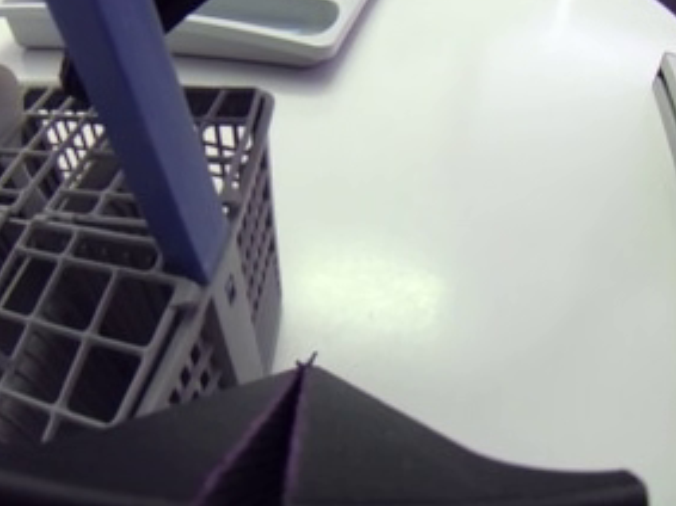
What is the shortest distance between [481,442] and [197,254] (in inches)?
6.39

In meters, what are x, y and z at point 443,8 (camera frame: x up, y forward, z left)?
(0.243, 0.494, -0.105)

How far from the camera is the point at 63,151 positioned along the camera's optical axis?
164 millimetres

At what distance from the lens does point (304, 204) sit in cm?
31.5

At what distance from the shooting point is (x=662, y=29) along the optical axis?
0.506 meters

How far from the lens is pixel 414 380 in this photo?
24.3 centimetres

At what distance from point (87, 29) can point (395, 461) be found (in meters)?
0.081

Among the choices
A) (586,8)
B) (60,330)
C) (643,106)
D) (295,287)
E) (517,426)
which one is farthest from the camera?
(586,8)

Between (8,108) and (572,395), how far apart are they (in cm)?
27.0

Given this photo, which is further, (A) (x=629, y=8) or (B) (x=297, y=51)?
(A) (x=629, y=8)

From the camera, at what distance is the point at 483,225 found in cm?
30.6

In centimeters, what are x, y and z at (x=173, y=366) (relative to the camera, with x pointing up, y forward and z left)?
(-2.6, 11.9, 3.8)

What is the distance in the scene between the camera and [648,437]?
0.219 meters

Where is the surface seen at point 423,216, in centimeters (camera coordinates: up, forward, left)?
(2.1, 31.0, -5.0)

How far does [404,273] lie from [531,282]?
6.9cm

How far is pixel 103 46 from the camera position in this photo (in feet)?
0.267

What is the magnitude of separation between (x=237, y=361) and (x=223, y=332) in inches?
0.88

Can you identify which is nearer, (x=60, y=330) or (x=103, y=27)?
(x=103, y=27)

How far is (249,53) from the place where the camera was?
40.3cm

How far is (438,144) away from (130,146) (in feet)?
0.921

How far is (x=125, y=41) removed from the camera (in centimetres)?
8.3

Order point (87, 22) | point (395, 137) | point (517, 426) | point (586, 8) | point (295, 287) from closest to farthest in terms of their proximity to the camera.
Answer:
point (87, 22)
point (517, 426)
point (295, 287)
point (395, 137)
point (586, 8)

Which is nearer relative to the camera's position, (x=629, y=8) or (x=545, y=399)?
(x=545, y=399)
